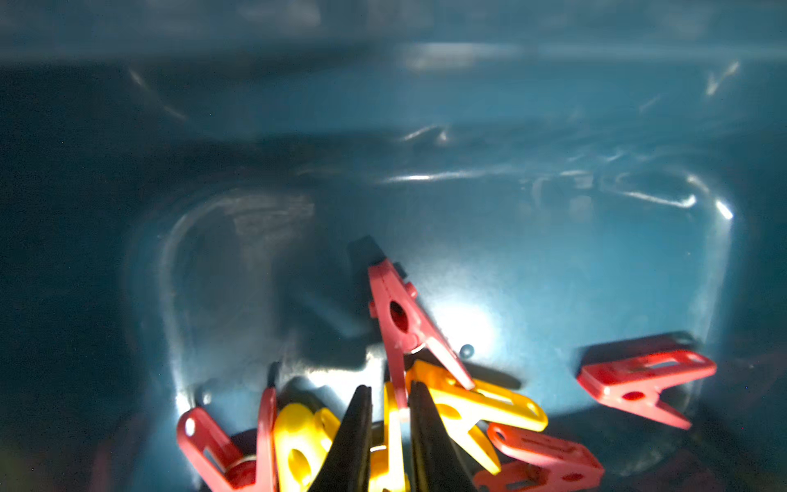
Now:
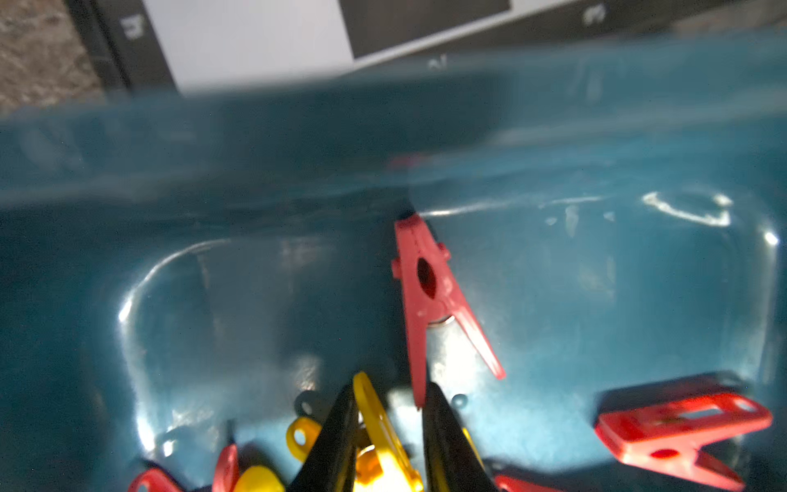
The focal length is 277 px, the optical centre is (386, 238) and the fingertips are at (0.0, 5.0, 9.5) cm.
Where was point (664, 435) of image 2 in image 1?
[634, 380]
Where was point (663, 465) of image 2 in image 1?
[632, 406]
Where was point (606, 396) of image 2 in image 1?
[588, 350]
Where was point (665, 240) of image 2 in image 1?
[639, 218]
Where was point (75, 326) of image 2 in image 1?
[115, 263]
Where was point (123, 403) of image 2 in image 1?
[156, 346]
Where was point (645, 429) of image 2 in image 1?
[620, 376]
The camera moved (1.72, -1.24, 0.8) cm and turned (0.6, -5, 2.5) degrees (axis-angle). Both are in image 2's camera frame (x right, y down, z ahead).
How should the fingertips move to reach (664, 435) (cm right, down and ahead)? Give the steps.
In image 1: (634, 380)
Lens distortion: small
Corrected for the turn = (634, 380) rotated by (-0.6, 5, -2.5) degrees = (690, 384)
Parallax in y = 384 − 435 = -51 px
Pixels from centre = 384 − 238 = 146 px
Depth = (focal length × move down − pixels from centre × move ahead) / parallax = (277 × (-1.24) − 146 × 0.8) / (-51) = (-343.48 − 116.8) / (-51) = -460.28 / (-51) = 9.0 cm
Right of the camera ≈ 9.1 cm
Down from the camera ≈ 6.0 cm
Offset = (right, down, depth) − fingertips = (9.1, 6.0, 9.0) − (0.0, 5.0, 9.5) = (9.1, 1.0, -0.5) cm
Between the fingers? no
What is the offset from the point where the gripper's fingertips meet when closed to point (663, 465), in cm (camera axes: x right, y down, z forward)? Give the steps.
In image 1: (632, 406)
Lens distortion: small
Corrected for the turn = (632, 406) rotated by (-0.6, 5, -2.5) degrees = (689, 413)
Parallax in y = 413 − 465 = -52 px
Pixels from centre = 413 − 238 = 175 px
Depth = (focal length × move down − pixels from centre × move ahead) / parallax = (277 × (-1.24) − 175 × 0.8) / (-52) = (-343.48 − 140) / (-52) = -483.48 / (-52) = 9.3 cm
Right of the camera ≈ 9.4 cm
Down from the camera ≈ 7.2 cm
Offset = (right, down, depth) − fingertips = (9.4, 7.2, 9.3) − (0.0, 5.0, 9.5) = (9.4, 2.2, -0.2) cm
Between the fingers? no
